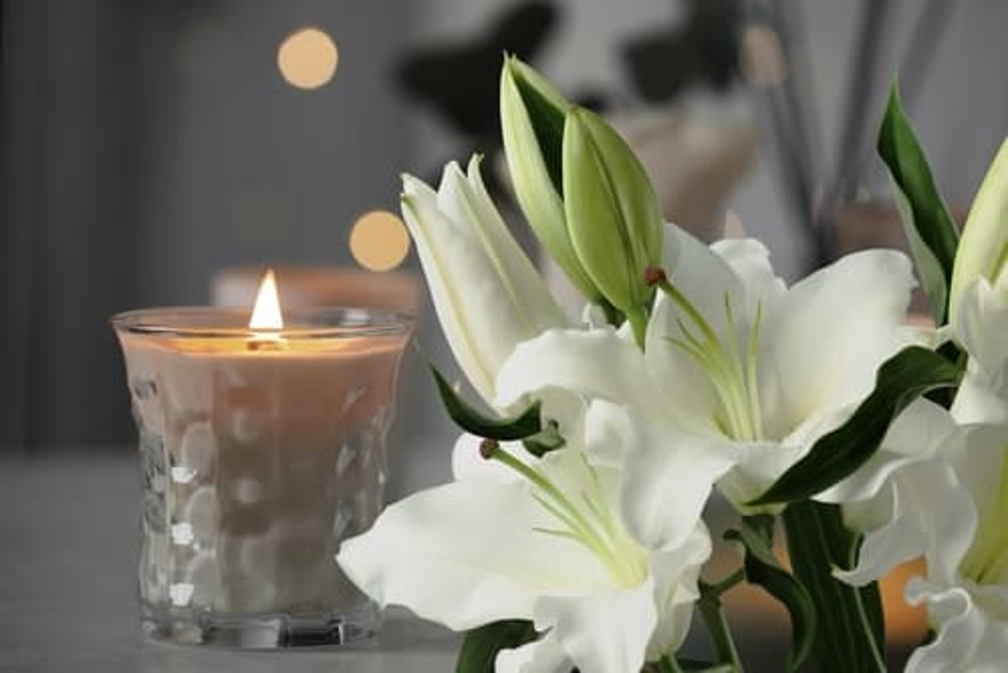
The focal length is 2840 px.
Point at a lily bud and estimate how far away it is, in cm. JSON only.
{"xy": [539, 162], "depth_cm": 76.3}
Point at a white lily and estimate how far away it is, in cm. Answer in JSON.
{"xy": [736, 355], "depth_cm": 75.5}
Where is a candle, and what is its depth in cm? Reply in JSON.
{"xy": [259, 466], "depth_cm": 91.0}
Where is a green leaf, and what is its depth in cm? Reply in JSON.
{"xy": [920, 206], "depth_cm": 79.7}
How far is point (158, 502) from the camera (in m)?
0.929
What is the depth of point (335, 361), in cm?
92.2
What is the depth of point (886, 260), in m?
0.760
